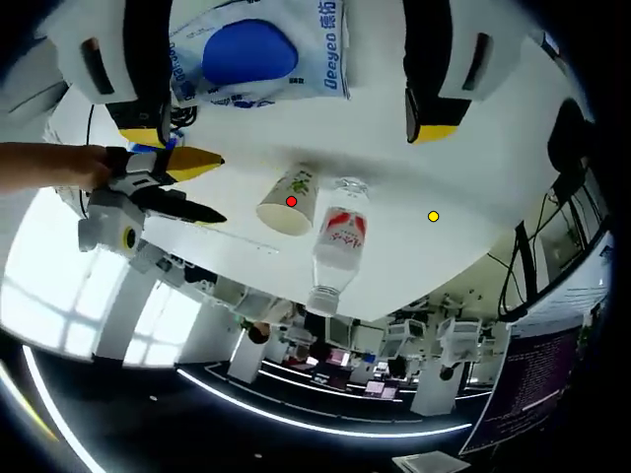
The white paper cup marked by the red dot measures 2.6 inches across.
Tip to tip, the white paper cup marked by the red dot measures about 3.8 inches.
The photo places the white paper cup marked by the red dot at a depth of 9.5 inches.
